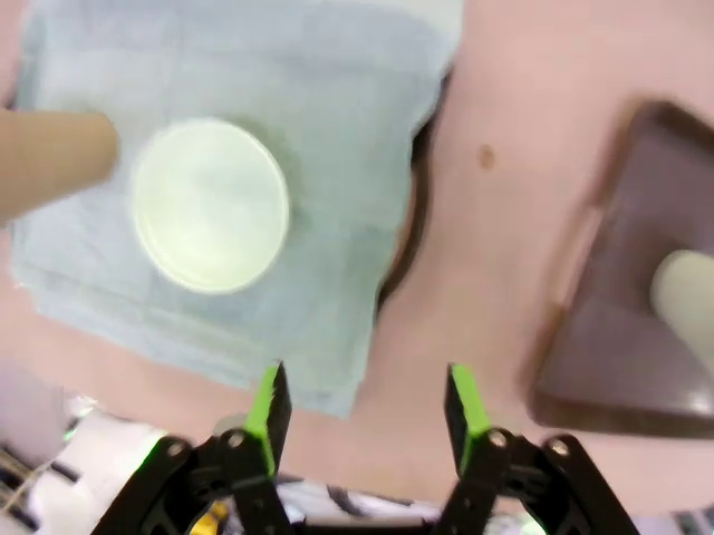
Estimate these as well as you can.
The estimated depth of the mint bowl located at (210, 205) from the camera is 0.265 metres.
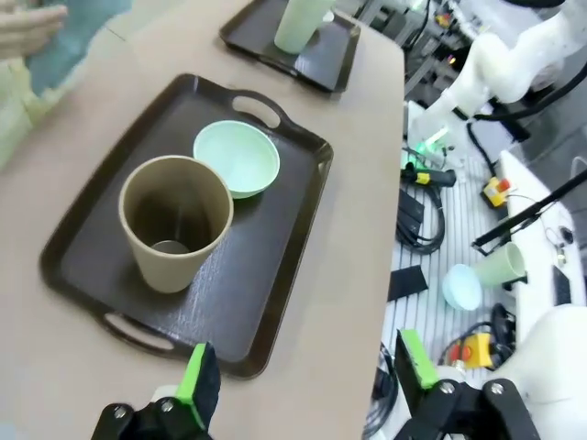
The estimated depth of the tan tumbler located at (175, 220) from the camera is 0.348 metres.
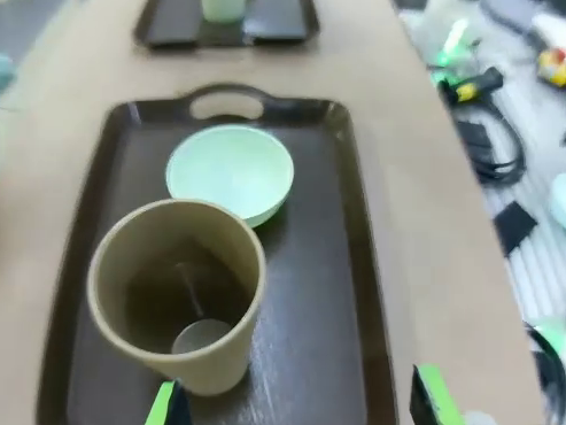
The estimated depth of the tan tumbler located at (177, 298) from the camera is 0.303 metres.
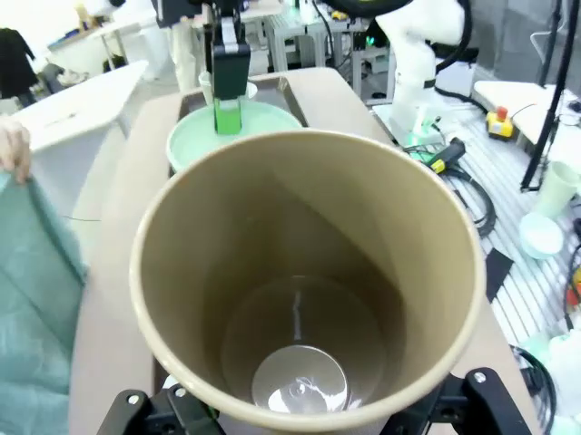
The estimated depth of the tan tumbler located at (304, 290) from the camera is 0.172 metres.
